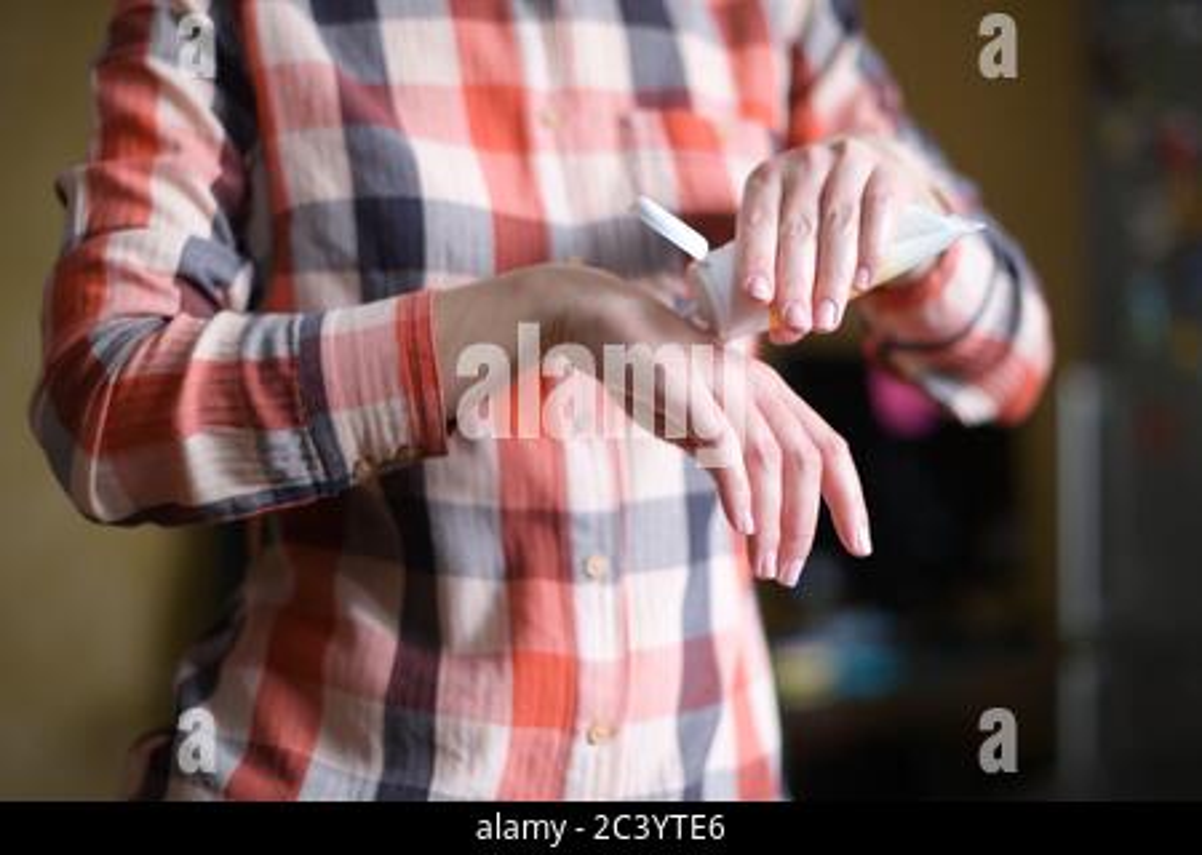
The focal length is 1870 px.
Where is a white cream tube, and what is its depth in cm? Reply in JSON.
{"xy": [751, 311], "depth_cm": 80.9}
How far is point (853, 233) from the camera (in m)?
0.82
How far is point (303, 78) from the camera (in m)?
0.92
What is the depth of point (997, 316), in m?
1.05
